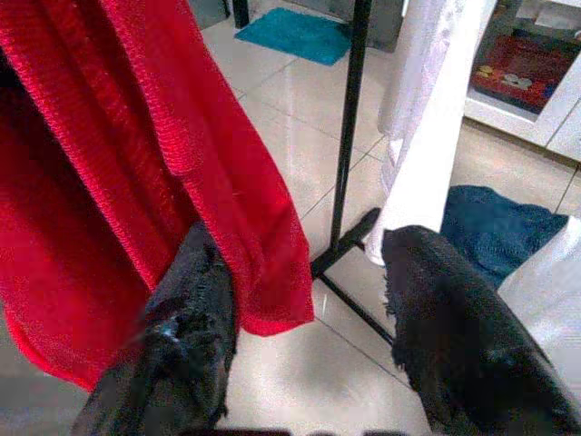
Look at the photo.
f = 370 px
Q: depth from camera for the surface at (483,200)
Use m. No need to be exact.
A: It's roughly 1.02 meters from the lens.
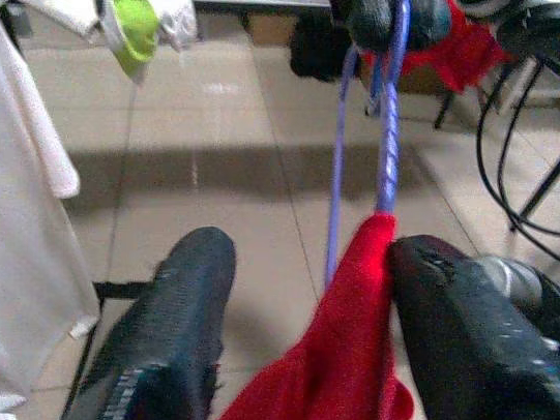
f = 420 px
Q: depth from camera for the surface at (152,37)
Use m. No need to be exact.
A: It's roughly 0.71 meters from the lens.
